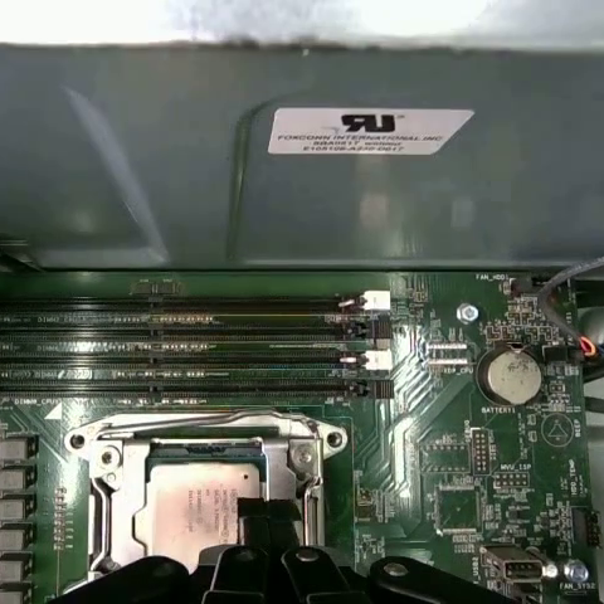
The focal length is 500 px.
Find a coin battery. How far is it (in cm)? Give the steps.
Pixel: (515, 374)
Opposite edges: (502, 404), (514, 345)
Span in pixels = sqrt((514 - 502)^2 + (404 - 345)^2) = 60 px
True span ≈ 2.2 cm
Distance = focal length * true span / span in pixels = 500 * 2.2 / 60 = 18.3 cm
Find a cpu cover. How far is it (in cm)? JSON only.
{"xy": [123, 516], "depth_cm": 17.3}
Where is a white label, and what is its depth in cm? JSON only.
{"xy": [370, 130], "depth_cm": 7.9}
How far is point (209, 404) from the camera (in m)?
0.18
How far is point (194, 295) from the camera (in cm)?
18.6
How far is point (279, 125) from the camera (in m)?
0.08
